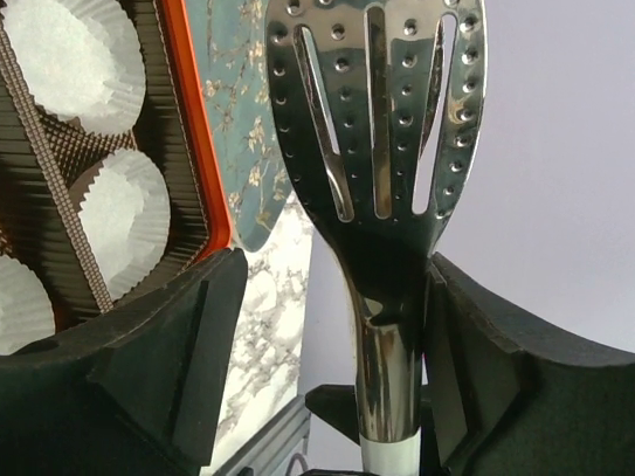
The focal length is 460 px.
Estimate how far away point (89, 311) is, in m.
0.236
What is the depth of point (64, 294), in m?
0.233
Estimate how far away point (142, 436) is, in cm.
7.6
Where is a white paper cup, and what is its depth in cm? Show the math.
Location: (125, 206)
Edges: (105, 158), (150, 271)
Size in the image = √((150 − 105)² + (271 − 158)²) = 122 px
Physical size ≈ 7.9 cm
Distance from the camera = focal length × physical size / size in the image = 460 × 7.9 / 122 = 29.8 cm
